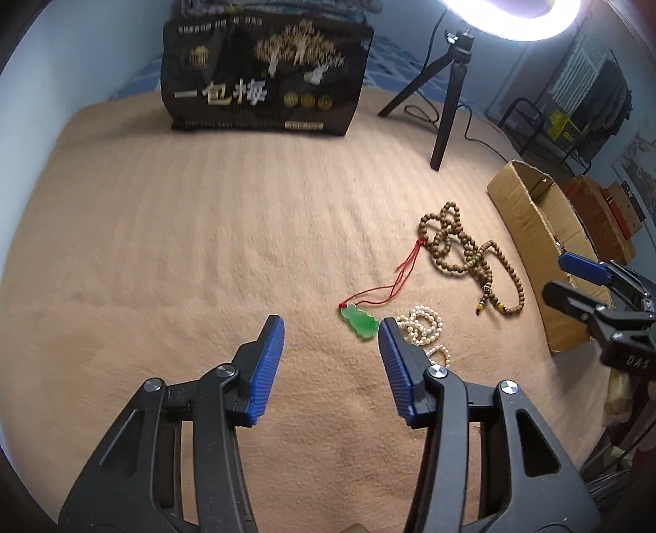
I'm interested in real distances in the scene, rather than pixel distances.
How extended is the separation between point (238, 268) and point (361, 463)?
0.168m

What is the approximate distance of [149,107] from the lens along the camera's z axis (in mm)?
262

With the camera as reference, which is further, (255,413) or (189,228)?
(189,228)

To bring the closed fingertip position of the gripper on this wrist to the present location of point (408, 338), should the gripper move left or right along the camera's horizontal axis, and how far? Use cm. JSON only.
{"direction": "right", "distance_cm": 6.0}

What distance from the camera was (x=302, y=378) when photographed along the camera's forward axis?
0.501 feet

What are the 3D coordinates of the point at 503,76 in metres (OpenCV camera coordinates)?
(1.386, -1.442, 1.232)

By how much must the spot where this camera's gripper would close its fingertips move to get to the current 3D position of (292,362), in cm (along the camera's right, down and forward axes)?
(-2.4, 3.4, 2.7)

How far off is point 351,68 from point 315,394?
1.013ft

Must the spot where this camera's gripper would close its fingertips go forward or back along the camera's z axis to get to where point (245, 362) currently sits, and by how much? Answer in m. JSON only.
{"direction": "back", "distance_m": 0.049}

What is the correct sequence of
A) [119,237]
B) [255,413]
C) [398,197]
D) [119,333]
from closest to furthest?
[255,413], [119,333], [119,237], [398,197]

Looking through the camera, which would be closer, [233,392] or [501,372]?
[233,392]

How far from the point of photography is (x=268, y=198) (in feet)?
0.719

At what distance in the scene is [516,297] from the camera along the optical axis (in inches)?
8.82

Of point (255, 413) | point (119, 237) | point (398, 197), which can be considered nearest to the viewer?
point (255, 413)

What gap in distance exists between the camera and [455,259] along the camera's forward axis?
231 mm

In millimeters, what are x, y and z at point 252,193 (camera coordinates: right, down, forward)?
(-70, -59, 218)

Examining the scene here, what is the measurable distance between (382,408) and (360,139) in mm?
299

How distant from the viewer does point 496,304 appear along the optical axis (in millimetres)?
206

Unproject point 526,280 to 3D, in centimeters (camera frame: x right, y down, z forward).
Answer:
(24.5, 2.7, 24.2)

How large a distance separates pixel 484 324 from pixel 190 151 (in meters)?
0.351

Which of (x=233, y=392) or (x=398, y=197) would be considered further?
(x=398, y=197)

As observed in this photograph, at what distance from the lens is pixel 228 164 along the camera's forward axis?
231 mm

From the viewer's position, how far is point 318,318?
0.576 ft

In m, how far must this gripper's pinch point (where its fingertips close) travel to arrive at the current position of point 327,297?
0.054

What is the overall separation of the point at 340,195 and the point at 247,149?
117 millimetres

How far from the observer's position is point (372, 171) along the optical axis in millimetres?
268

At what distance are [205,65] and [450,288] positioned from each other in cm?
34.4
